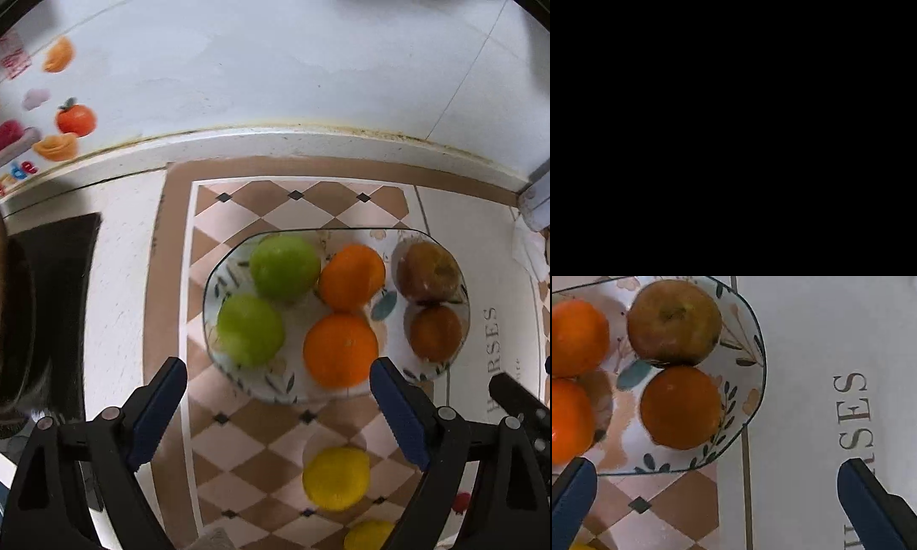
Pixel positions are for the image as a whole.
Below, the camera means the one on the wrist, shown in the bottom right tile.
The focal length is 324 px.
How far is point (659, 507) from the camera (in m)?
0.231
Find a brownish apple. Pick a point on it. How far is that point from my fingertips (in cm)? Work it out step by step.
Where the fingertips would meet: pixel (718, 461), depth ≈ 12.9 cm
Brownish apple: pixel (674, 321), depth ≈ 20.1 cm
Forward = object depth - fingertip depth = 20.1 - 12.9 = 7.2 cm
Right of the fingertips ≈ -2.7 cm
Down from the fingertips ≈ -6.8 cm
Distance = sqrt(forward^2 + right^2 + down^2) = sqrt(7.2^2 + (-2.7)^2 + (-6.8)^2) = 10.3 cm
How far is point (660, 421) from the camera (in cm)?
19.2
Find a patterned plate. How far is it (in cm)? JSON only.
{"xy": [750, 326], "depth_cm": 23.4}
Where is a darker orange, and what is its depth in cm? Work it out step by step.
Location: (682, 407)
Edges: (638, 408), (722, 408)
Apparent size = 722 - 638 = 84 px
True size ≈ 5.3 cm
Distance = focal length * true size / apparent size = 324 * 5.3 / 84 = 20.4 cm
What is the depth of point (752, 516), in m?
0.224
